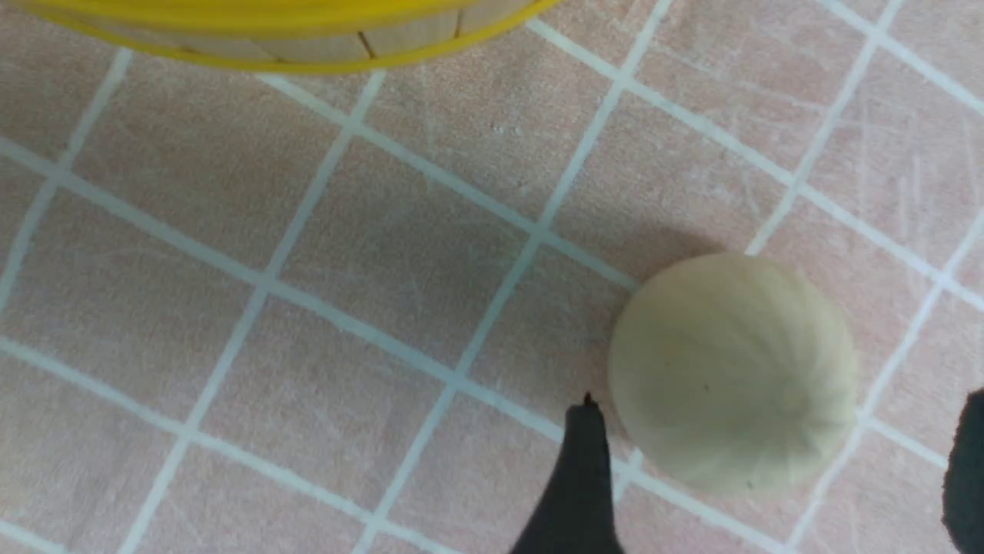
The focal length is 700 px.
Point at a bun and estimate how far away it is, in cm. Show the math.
Location: (729, 369)
Opposite edges: (606, 371), (858, 376)
Size in the image = sqrt((858 - 606)**2 + (376 - 371)**2) = 252 px
Real size ~ 5.3 cm
Depth = focal length * real size / size in the image = 700 * 5.3 / 252 = 14.7 cm
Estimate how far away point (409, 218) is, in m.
0.161
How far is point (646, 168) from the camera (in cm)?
16.4
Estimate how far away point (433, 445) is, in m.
0.169
